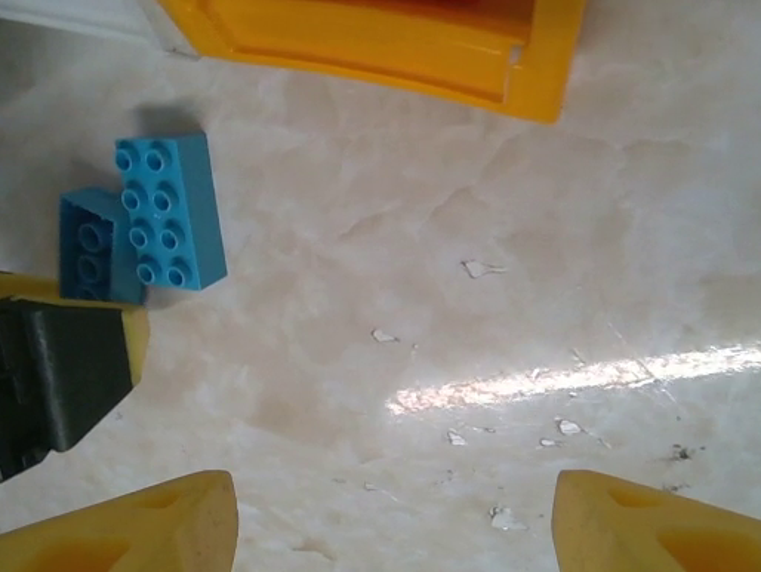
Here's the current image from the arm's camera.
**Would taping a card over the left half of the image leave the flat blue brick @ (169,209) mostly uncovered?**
no

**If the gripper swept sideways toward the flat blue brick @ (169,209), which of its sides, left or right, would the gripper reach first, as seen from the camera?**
right

